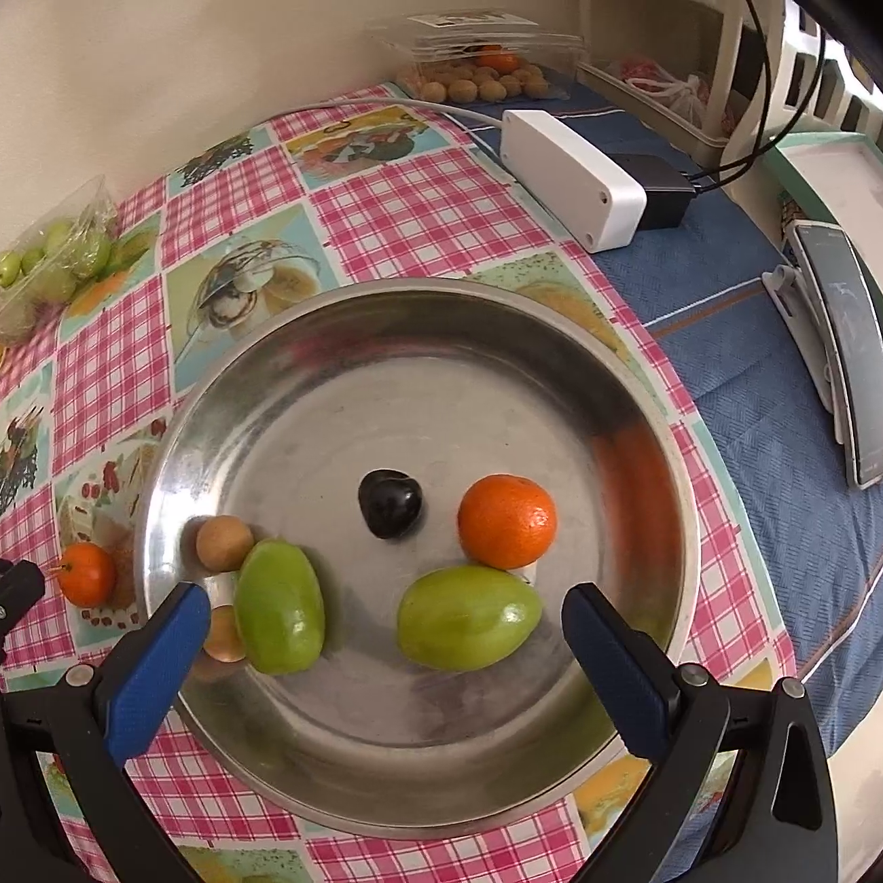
1. For a vector drawn from the small brown fruit seen at 224,538 to the dark plum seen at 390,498 in image coordinates, does its horizontal component point left or right?
right
2. Relative to the small brown fruit seen at 224,538, is the camera's pointing error a rightward one?
yes
